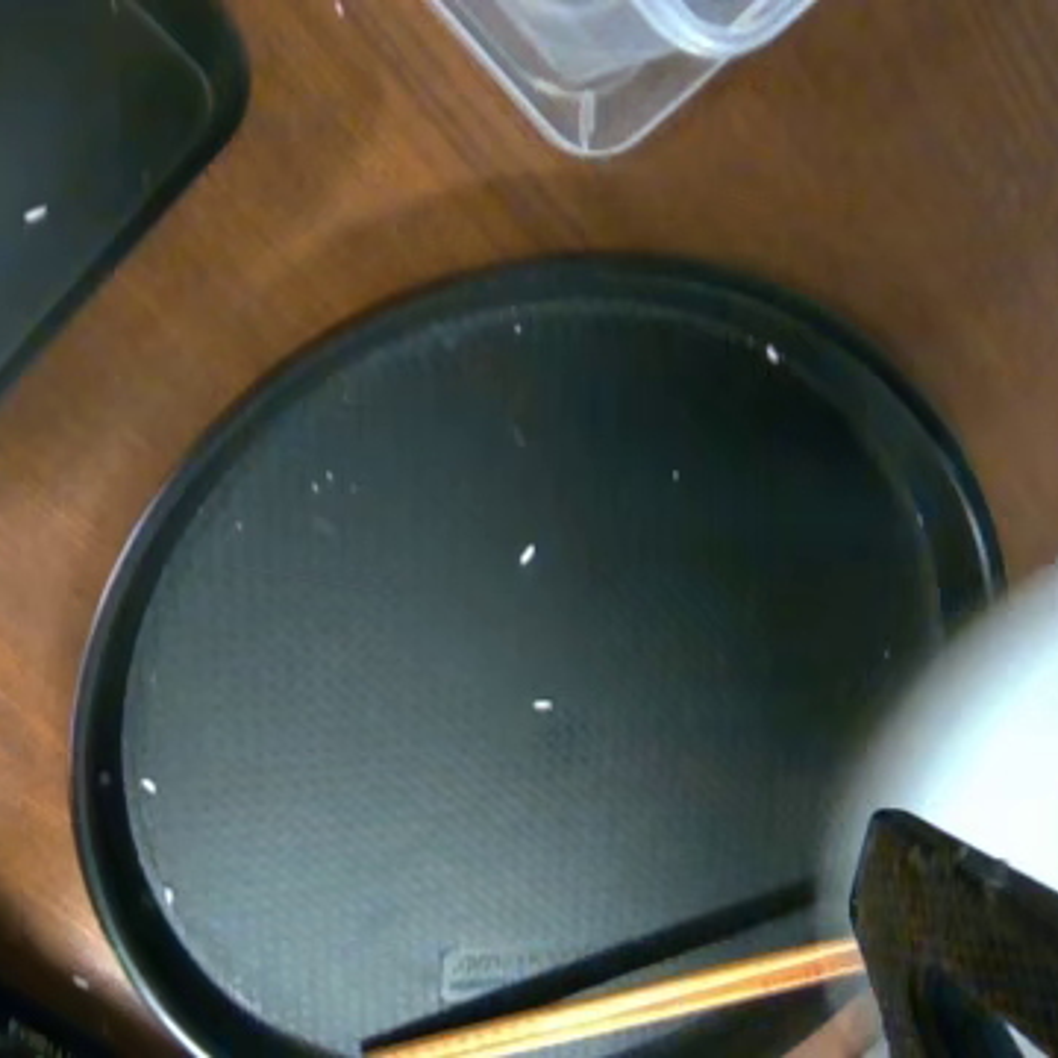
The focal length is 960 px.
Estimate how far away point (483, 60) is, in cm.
30.5
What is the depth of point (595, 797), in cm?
38.2
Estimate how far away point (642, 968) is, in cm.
40.8
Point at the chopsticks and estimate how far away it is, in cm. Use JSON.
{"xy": [636, 997], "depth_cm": 40.7}
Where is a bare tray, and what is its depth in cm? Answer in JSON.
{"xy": [545, 589], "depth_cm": 35.6}
